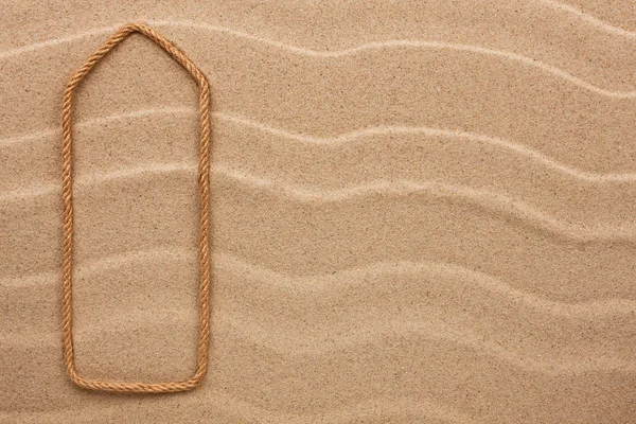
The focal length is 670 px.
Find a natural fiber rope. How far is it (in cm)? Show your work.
Pixel: (201, 240)
Edges: (138, 23), (138, 389)
Apparent span = 389 − 23 = 366 px
Physical span ≈ 28.0 cm
Distance from the camera = focal length × physical span / apparent span = 670 × 28.0 / 366 = 51.3 cm
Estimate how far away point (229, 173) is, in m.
0.523
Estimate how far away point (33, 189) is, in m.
0.522
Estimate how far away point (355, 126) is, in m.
0.528
